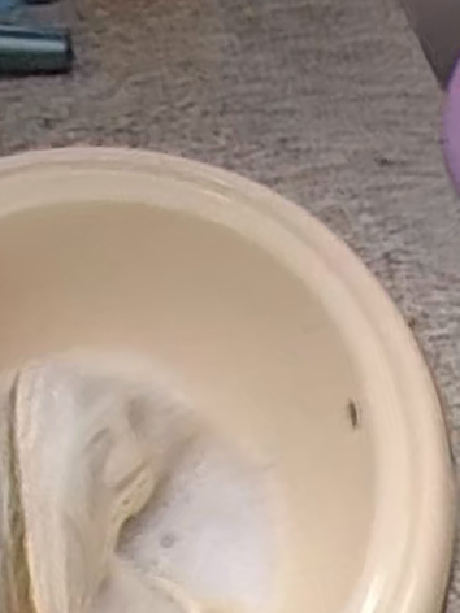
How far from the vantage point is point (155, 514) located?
28.62 inches

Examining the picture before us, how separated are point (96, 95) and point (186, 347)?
0.25m

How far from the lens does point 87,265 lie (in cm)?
78.8

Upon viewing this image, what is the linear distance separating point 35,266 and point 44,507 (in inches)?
7.97

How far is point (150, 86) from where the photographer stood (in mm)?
894

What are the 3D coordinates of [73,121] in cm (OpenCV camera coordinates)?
(-12.5, -14.6, 85.7)

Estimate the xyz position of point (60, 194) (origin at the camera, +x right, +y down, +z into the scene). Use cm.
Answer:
(-12.6, -8.2, 79.0)

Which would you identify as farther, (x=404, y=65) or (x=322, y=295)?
(x=404, y=65)

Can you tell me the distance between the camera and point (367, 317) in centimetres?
70.3

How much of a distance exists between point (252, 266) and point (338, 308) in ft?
0.25

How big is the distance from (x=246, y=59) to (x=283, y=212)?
20.3 cm

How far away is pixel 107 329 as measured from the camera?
2.580 feet

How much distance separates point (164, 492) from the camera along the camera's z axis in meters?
0.74

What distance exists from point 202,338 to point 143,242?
0.08m

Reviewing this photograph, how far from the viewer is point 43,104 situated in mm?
882

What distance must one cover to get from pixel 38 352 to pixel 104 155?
162 millimetres

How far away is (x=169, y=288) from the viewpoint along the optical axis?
2.551 ft

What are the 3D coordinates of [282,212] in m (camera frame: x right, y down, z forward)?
(0.038, -0.066, 0.758)

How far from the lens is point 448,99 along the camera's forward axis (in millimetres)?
837
